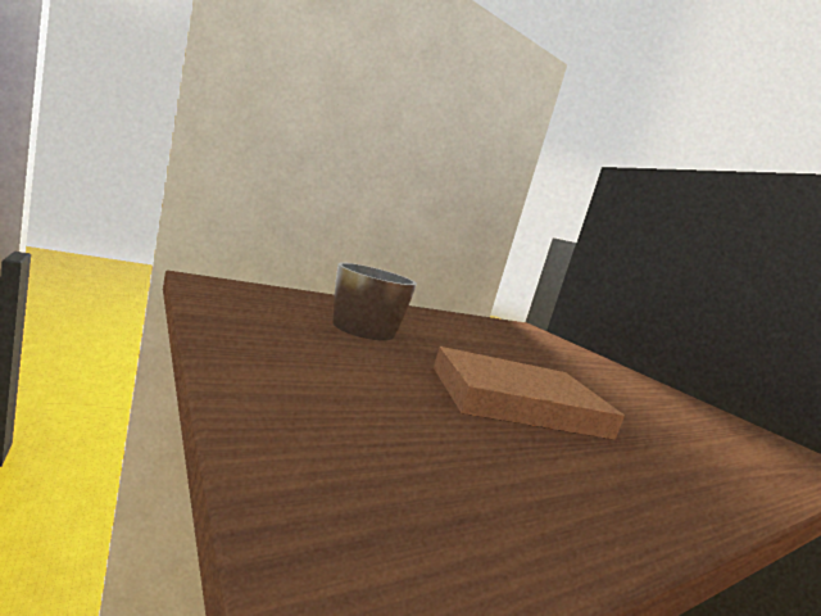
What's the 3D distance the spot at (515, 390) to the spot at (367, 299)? 20 cm.
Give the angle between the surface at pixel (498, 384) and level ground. 1 deg.
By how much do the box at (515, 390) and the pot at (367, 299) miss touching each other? 8 cm.
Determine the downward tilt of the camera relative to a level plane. 11 deg.
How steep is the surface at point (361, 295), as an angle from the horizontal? 83 deg.
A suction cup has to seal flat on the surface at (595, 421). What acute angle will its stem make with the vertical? 90 deg.
